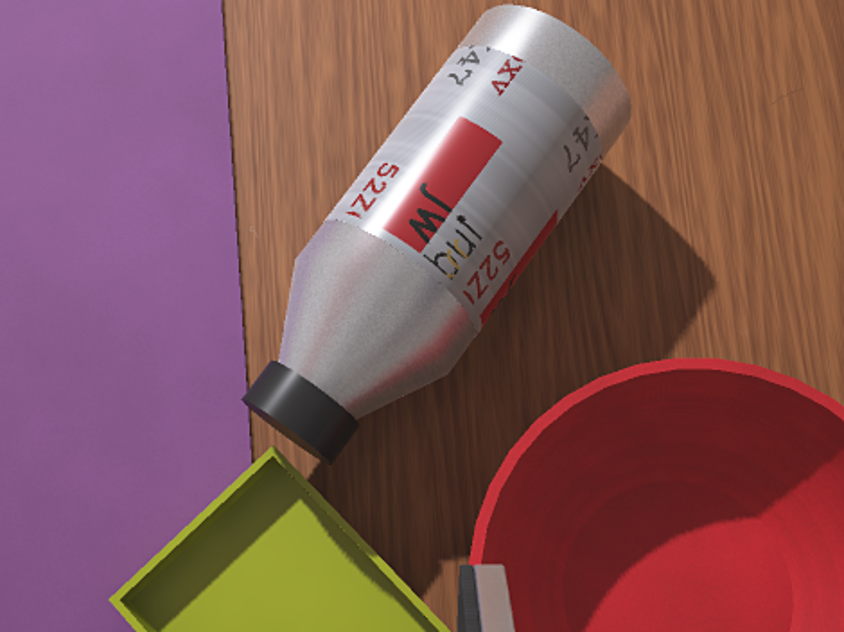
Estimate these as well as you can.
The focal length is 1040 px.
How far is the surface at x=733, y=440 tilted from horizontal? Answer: 44 deg
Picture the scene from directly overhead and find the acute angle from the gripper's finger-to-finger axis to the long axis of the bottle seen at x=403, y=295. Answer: 55 deg
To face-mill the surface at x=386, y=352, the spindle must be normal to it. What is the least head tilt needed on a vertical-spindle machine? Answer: 44 deg
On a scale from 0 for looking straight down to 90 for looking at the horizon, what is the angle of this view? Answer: 17 deg
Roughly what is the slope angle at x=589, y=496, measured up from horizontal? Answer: 33 deg
